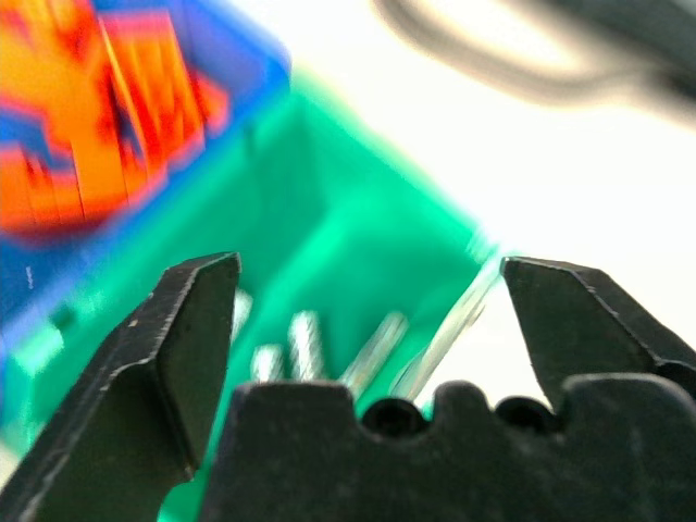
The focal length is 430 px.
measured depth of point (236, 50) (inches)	7
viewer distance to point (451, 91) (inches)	10
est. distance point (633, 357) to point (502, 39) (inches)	10
